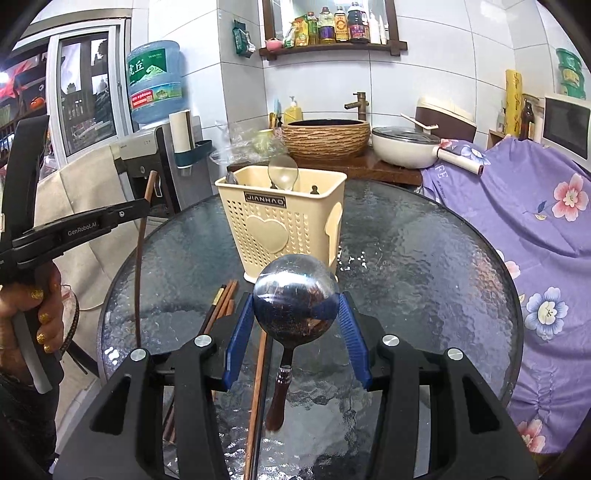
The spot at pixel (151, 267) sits 15 in from the camera.
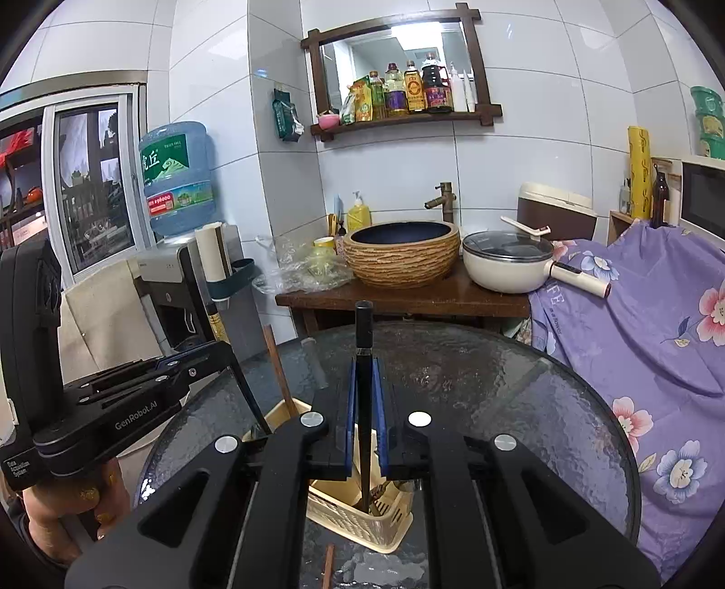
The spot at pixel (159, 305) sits 34 in from the camera.
